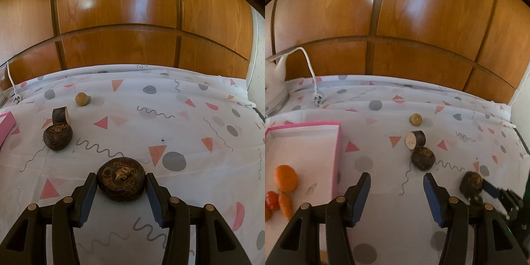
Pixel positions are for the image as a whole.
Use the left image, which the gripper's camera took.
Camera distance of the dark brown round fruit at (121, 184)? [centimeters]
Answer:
9.7 centimeters
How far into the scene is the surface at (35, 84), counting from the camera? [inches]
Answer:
12.5 inches
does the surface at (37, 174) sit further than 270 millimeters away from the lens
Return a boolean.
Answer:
false
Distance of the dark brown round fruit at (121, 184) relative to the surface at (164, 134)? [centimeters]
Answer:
10.4 centimeters
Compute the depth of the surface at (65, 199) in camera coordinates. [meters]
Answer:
0.066 meters
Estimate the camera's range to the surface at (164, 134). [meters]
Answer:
0.175 meters
